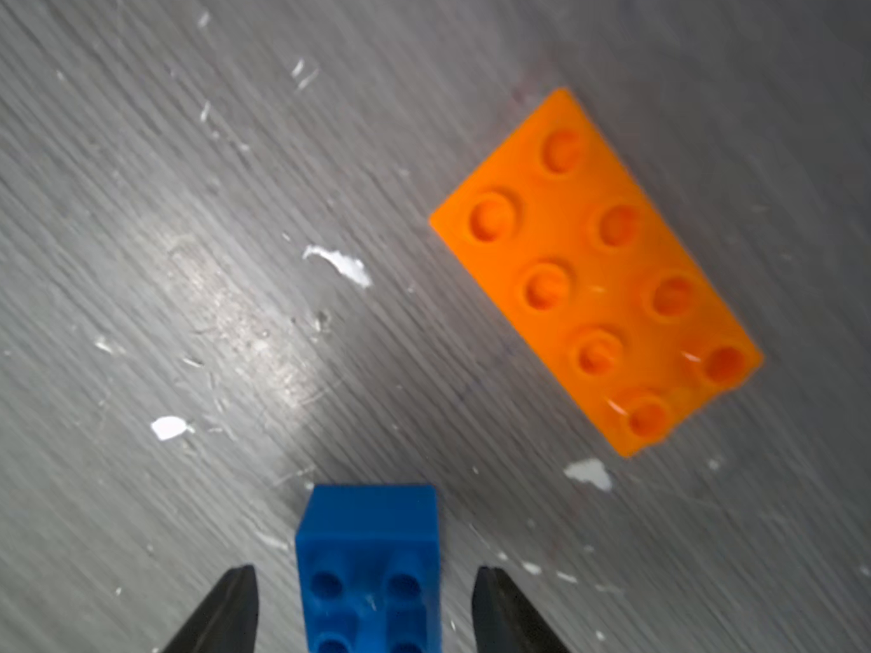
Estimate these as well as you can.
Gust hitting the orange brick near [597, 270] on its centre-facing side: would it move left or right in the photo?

Right.

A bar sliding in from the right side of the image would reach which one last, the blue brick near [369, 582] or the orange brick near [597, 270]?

The blue brick.

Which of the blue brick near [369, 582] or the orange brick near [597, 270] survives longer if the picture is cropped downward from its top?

The blue brick.

